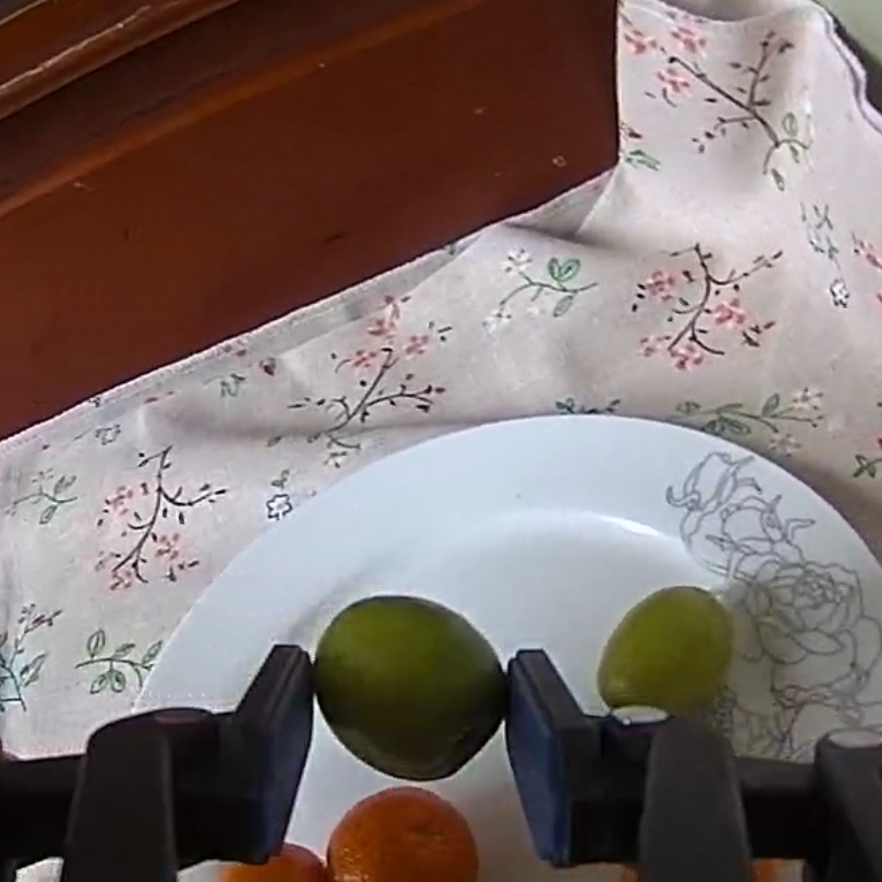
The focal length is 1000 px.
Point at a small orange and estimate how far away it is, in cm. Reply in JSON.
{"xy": [398, 851], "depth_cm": 19.7}
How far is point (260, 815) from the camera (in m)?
0.10
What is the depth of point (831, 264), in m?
0.28
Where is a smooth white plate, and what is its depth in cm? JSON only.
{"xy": [539, 530], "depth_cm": 27.9}
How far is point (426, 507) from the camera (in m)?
0.29
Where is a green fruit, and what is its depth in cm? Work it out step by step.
Position in the image: (405, 682)
Edges: (337, 615), (474, 752)
Size in the image = sqrt((474 - 337)^2 + (752 - 615)^2) = 194 px
Real size: about 2.8 cm
Distance from the camera = focal length * real size / size in the image = 1000 * 2.8 / 194 = 14.4 cm
